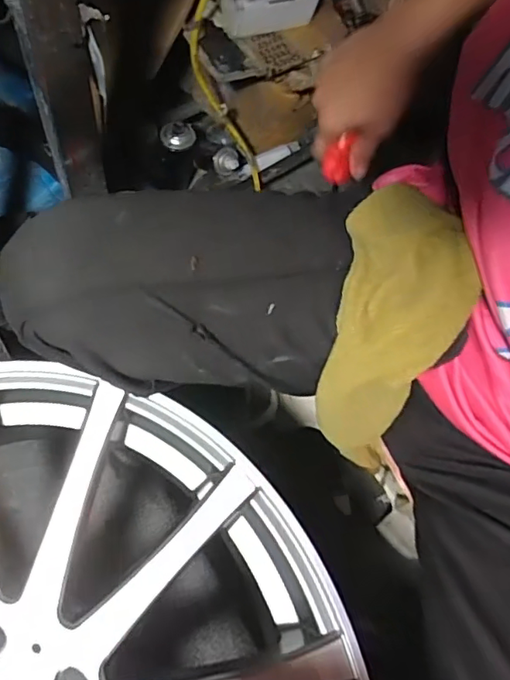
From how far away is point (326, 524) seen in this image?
821 mm

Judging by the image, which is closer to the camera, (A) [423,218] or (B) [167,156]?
(A) [423,218]

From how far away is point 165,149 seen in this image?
0.82 metres

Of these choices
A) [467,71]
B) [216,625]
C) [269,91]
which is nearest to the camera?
[467,71]

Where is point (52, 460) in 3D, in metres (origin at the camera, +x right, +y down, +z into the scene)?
(-0.237, 0.131, 0.582)

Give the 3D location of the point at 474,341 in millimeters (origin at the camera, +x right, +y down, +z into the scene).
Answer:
(156, -7, 422)

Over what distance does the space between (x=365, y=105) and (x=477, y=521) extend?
13.69 inches

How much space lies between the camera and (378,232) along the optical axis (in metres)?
0.40

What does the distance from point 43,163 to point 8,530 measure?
0.45 meters

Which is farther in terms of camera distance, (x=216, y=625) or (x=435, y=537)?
(x=216, y=625)

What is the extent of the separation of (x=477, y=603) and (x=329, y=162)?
37.0cm

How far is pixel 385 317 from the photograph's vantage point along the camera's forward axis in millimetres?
404

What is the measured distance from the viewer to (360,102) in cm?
45.7

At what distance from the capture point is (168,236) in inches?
13.38

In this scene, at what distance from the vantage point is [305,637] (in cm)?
41.2

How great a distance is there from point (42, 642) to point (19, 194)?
48.8 cm

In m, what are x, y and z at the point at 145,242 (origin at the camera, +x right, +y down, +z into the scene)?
(-0.075, -0.069, 0.329)

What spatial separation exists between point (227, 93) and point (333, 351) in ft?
2.09

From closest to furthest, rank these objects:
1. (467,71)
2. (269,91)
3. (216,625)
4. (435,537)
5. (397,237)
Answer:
(467,71)
(397,237)
(435,537)
(216,625)
(269,91)

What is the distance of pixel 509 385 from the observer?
1.356 ft

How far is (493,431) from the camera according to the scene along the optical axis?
443 millimetres

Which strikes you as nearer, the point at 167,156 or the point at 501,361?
the point at 501,361

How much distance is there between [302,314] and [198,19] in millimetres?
489
